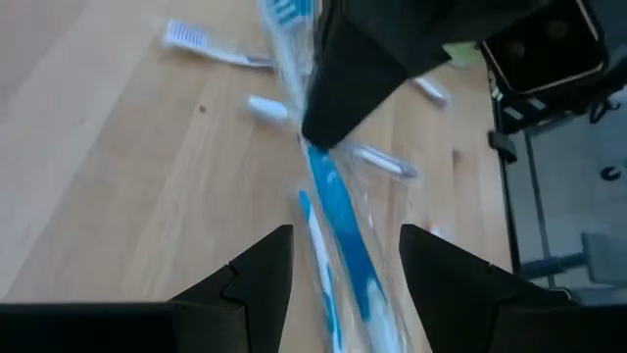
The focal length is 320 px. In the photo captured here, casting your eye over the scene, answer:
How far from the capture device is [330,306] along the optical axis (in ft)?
0.775

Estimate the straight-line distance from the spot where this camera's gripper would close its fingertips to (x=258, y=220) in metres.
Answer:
0.134

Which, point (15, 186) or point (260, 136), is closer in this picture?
point (15, 186)

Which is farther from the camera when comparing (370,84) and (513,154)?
(513,154)

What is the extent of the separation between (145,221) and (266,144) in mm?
105

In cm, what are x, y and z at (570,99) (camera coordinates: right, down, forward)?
(47.7, -15.0, 58.8)

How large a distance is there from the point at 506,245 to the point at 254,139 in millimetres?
314

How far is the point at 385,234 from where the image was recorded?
28.5cm

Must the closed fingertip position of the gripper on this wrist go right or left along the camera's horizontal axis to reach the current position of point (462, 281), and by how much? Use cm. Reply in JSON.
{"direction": "right", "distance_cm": 2.2}

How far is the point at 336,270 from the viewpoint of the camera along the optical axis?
9.78 inches

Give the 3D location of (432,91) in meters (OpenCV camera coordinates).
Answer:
(0.142, -0.107, 0.387)

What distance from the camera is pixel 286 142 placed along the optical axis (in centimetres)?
26.8

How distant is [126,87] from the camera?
219 mm

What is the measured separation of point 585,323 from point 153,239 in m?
0.207

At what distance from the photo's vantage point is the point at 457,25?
0.096m

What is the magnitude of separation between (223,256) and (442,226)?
22.2 centimetres

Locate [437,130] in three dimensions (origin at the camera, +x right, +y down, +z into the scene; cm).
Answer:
(14.4, -5.8, 37.7)

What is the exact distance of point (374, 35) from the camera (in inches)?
3.68

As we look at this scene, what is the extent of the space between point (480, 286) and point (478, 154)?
0.386m

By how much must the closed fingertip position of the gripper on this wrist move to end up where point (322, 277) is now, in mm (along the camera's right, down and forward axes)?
(-5, 55, 131)

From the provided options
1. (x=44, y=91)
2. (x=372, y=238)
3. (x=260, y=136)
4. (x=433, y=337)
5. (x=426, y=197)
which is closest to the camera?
(x=433, y=337)

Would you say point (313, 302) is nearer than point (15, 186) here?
No

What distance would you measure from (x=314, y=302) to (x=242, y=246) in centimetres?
6.7

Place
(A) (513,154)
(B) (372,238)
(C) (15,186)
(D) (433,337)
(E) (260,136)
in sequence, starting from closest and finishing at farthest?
(D) (433,337) → (C) (15,186) → (E) (260,136) → (B) (372,238) → (A) (513,154)

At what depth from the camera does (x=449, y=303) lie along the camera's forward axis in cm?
7.5

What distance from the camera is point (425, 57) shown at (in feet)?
0.322

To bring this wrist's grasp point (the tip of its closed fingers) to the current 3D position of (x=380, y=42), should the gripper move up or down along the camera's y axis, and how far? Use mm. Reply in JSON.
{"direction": "up", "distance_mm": 60}
